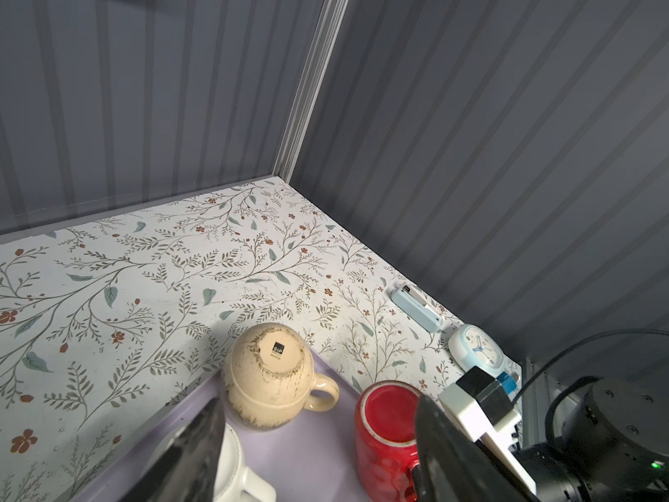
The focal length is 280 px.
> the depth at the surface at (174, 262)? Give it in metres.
0.422m
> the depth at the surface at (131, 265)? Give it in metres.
0.388m
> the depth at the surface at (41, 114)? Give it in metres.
0.325m
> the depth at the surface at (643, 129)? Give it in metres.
0.447m
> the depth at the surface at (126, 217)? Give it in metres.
0.443m
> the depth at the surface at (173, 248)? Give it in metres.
0.441m
